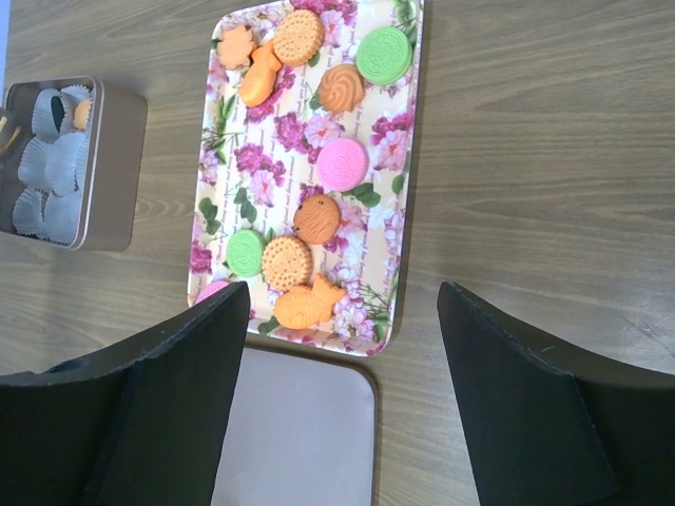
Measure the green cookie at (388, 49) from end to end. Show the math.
Physical span: about 4.2 cm
Edge pixels: (368, 80), (400, 32)
Apparent span = sqrt((400 - 368)^2 + (80 - 32)^2) = 58 px
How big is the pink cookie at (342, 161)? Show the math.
Physical span: about 4.3 cm
Edge pixels: (342, 138), (342, 191)
Apparent span = 191 - 138 = 53 px
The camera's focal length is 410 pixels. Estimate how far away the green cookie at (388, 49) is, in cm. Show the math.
Depth = focal length * physical span / apparent span = 410 * 4.2 / 58 = 29.7 cm
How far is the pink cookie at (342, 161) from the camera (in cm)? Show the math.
Depth = focal length * physical span / apparent span = 410 * 4.3 / 53 = 33.3 cm
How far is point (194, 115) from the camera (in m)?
0.428
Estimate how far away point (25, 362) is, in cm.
56.8
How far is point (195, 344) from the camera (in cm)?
10.3
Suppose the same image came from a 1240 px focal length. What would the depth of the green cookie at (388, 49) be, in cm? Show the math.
Depth = focal length * physical span / apparent span = 1240 * 4.2 / 58 = 89.8 cm
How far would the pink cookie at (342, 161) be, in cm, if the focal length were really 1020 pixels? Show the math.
Depth = focal length * physical span / apparent span = 1020 * 4.3 / 53 = 82.8 cm
